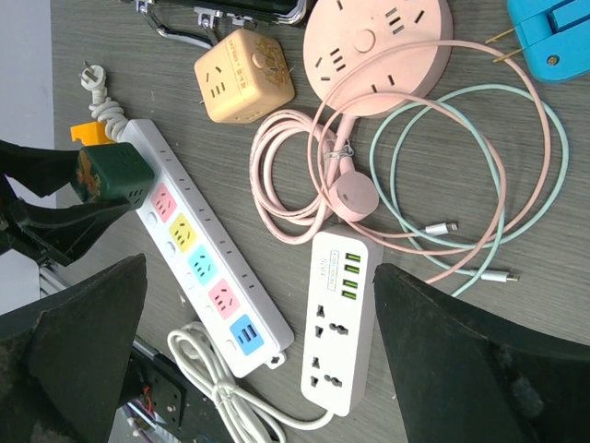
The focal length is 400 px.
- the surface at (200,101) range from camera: 40.6 cm
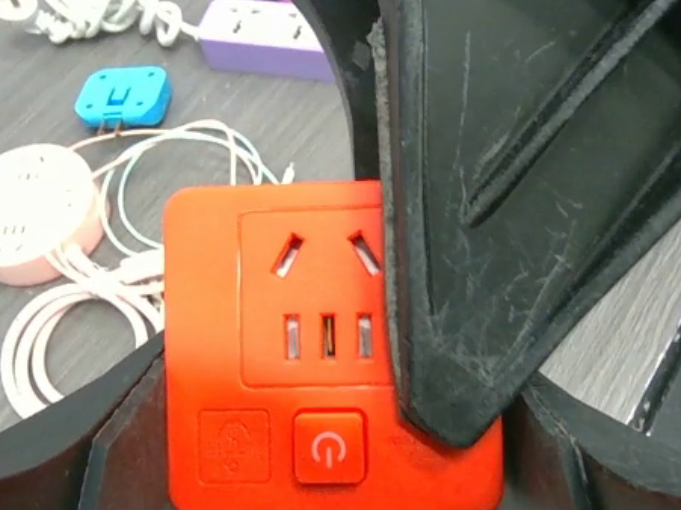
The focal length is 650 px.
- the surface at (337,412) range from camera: 11.1 cm
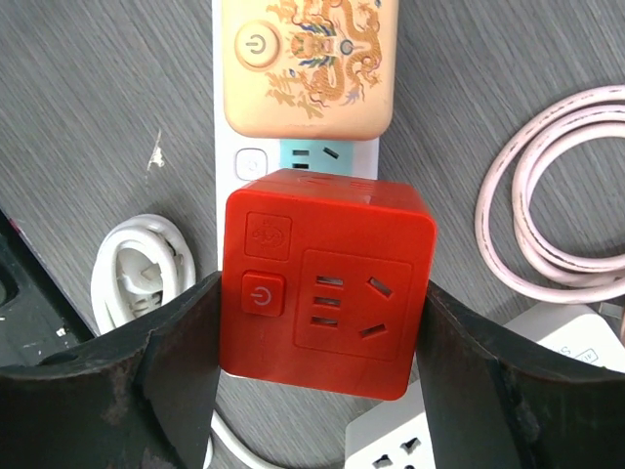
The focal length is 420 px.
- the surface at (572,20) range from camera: 19.9 cm
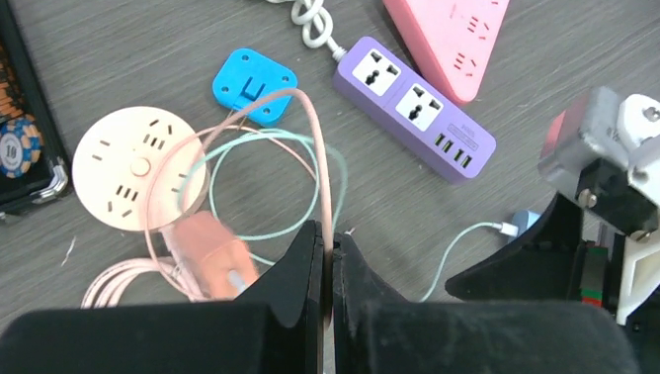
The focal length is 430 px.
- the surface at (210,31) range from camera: 39.6 cm
